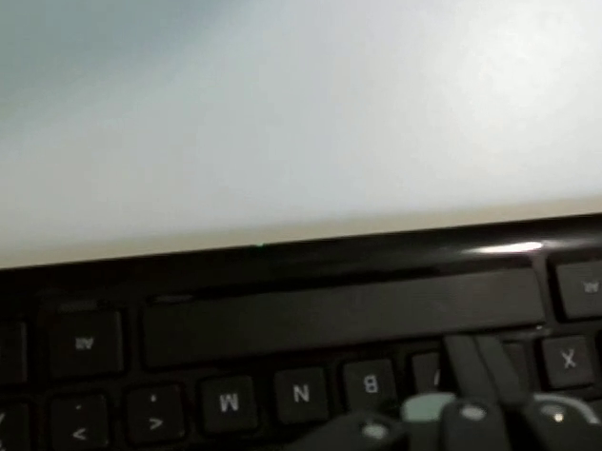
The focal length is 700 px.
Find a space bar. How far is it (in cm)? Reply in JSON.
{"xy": [206, 330], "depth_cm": 19.0}
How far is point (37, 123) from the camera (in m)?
0.211
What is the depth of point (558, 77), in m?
0.233
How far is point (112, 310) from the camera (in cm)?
18.8
